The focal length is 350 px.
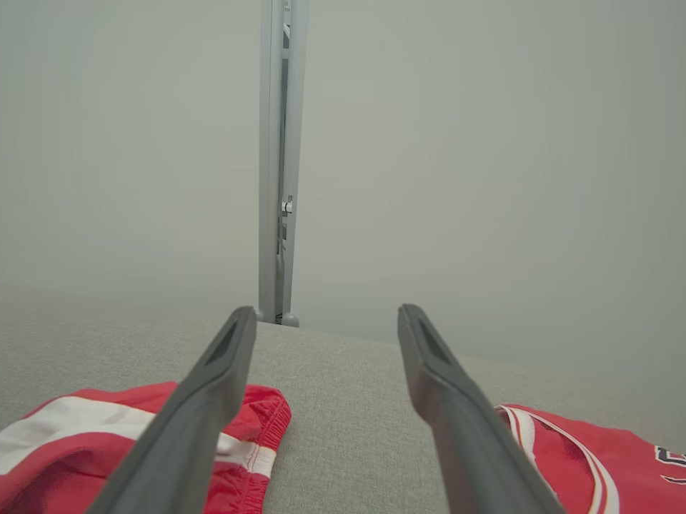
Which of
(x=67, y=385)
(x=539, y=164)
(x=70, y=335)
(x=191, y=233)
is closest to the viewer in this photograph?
(x=67, y=385)

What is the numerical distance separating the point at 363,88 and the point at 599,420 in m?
0.567

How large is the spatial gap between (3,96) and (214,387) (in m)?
0.994

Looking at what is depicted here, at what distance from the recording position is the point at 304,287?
0.741 m

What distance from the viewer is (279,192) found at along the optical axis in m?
0.696

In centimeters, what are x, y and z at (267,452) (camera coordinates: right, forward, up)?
(-5.1, 22.7, -13.3)

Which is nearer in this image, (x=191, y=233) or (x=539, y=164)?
(x=539, y=164)

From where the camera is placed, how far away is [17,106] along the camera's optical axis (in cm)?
69.9

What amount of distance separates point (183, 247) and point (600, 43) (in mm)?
800

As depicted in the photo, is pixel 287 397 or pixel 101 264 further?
pixel 101 264

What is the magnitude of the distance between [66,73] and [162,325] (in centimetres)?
59.7

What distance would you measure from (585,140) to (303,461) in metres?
0.634

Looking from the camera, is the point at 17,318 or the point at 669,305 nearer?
the point at 17,318

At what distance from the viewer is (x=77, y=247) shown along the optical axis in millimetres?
777

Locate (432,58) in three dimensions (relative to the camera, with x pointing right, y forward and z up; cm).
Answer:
(14.1, 59.2, 31.4)

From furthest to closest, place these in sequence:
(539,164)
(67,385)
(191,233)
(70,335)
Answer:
1. (191,233)
2. (539,164)
3. (70,335)
4. (67,385)

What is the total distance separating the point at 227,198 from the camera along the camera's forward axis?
0.695 metres

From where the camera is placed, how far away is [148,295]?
0.783 m

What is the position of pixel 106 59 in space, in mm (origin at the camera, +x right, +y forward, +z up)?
(-440, 649, 368)

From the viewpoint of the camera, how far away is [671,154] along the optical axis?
1.887 feet

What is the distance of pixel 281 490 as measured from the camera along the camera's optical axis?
21.9 cm

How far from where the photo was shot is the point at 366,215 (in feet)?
2.222
